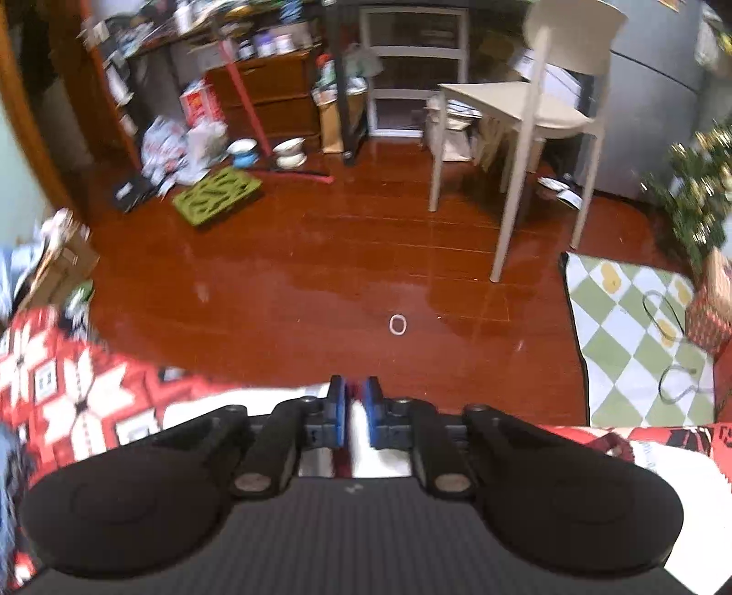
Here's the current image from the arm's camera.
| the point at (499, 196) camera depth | 1.15 m |
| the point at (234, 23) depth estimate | 1.03 m |
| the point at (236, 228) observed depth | 1.18 m |
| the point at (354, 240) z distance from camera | 1.06 m |
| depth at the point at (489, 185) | 1.20 m |
